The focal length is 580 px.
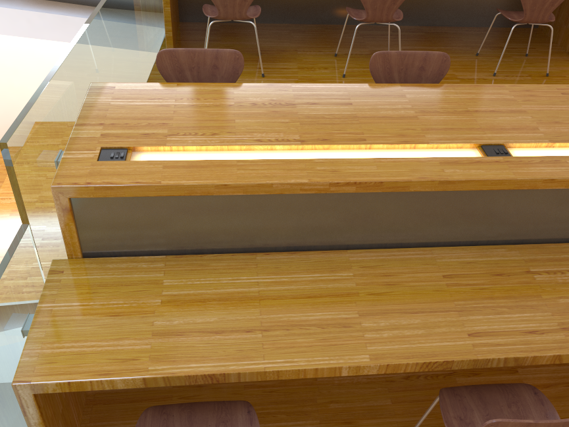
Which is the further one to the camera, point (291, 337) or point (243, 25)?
point (243, 25)

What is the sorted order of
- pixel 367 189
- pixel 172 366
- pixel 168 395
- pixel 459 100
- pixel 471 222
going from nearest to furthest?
1. pixel 172 366
2. pixel 367 189
3. pixel 471 222
4. pixel 168 395
5. pixel 459 100

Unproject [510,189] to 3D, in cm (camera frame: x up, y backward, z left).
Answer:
(9, -208, -81)

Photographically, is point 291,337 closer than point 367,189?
Yes

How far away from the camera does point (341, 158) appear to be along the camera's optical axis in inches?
84.6

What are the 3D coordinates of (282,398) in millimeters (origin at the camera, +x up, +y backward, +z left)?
(-746, -2374, 8)

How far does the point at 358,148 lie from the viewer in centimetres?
220

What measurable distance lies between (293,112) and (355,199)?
20.4 inches

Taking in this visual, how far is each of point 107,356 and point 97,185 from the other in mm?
545

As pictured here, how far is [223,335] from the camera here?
6.06 feet

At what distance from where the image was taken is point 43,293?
6.42 ft

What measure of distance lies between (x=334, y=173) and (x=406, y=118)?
0.53 m

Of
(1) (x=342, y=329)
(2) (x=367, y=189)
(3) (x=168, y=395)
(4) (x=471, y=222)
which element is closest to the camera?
(1) (x=342, y=329)

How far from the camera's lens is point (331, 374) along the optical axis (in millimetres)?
1789

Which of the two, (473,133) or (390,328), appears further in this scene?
(473,133)

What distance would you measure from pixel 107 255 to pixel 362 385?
3.80ft

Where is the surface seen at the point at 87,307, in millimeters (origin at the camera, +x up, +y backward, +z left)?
(-305, -1915, 637)

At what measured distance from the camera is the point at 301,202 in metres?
2.05

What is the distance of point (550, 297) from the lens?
2.04 meters

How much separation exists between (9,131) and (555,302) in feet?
6.23

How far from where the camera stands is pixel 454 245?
7.37 ft

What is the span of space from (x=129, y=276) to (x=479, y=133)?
1.44m

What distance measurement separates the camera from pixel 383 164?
2086mm
